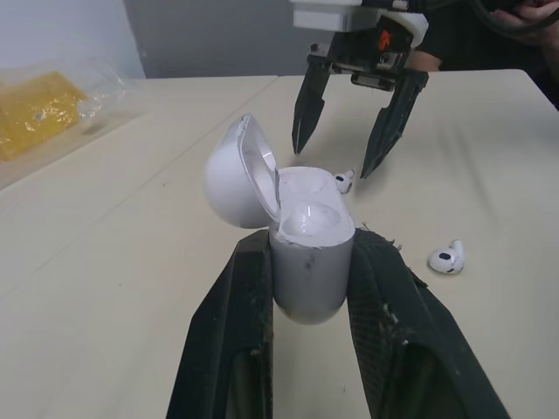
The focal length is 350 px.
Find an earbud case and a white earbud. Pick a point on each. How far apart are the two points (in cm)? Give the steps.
Earbud case: pixel (295, 201), depth: about 9.0 cm
White earbud: pixel (447, 261), depth: about 19.5 cm
Gap in the image plane: about 9.7 cm
Depth gap = 19.5 - 9.0 = 10.5 cm
Distance = sqrt(gap in the image plane^2 + depth gap^2) = sqrt(9.7^2 + 10.5^2) = 14.3 cm
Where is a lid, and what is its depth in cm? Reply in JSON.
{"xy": [241, 172], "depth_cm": 7.9}
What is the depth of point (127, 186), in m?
0.332
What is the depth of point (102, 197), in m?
0.319
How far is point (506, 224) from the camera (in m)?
0.228
